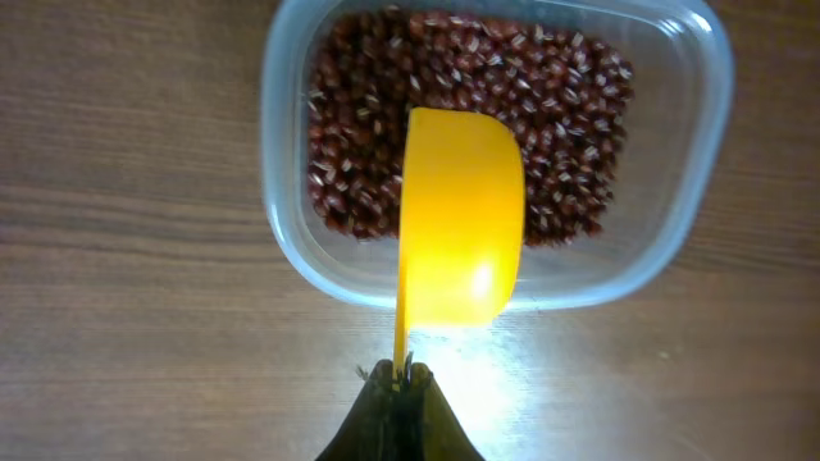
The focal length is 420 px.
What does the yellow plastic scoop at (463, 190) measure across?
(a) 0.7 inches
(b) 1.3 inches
(b) 1.3 inches
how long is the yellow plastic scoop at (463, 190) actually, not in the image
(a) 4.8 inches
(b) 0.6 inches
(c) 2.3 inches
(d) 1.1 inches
(c) 2.3 inches
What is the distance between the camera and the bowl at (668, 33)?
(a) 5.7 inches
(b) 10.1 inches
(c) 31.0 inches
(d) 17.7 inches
(a) 5.7 inches
